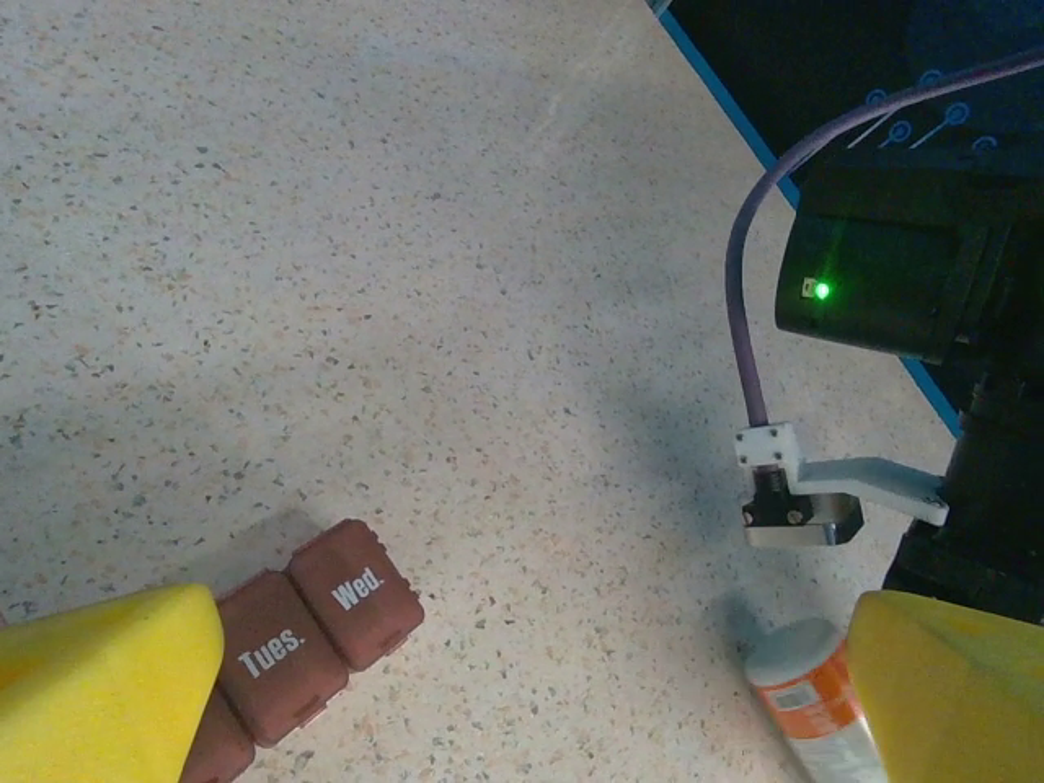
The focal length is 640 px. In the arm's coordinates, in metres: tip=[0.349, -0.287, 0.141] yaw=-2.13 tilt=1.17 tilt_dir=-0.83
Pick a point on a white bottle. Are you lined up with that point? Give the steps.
White bottle: at (808, 694)
Spot straight below the gripper: (314, 714)
Gap right in the image ≈ 0.190 m
Gap up in the image ≈ 0.023 m
Image right, in the arm's axes = (cos(yaw), sin(yaw)) = (cos(-2.13), sin(-2.13)) = (-0.531, -0.848)
Image up, in the arm's axes = (-sin(yaw), cos(yaw)) = (0.848, -0.531)
Move = gap right × image right + gap up × image up = 0.190 × (-0.531, -0.848) + 0.023 × (0.848, -0.531) = (-0.081, -0.173) m
New position = tip + move = (0.349, -0.287) + (-0.081, -0.173) = (0.268, -0.460) m
Distance to move = √((-0.081)² + (-0.173)²) = 0.191 m
Lined up (within 0.02 m)? 0.191 ≥ 0.02, so no
